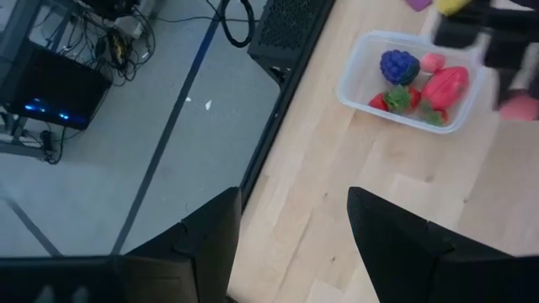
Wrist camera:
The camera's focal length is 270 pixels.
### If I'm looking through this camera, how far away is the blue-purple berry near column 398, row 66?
About 38.4 centimeters

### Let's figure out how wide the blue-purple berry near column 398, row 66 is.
About 5.3 centimeters

